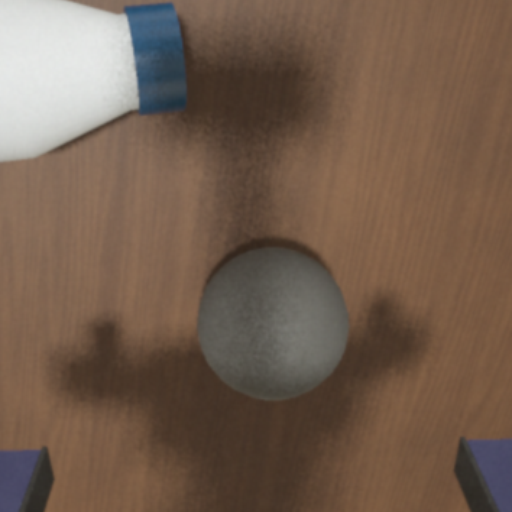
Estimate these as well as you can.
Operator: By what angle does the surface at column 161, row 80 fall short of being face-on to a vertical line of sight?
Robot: approx. 15 deg
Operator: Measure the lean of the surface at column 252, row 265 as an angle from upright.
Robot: approx. 7 deg
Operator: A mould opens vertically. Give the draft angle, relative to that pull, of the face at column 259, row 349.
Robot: approx. 64 deg
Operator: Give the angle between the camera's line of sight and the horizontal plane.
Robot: approx. 63 deg
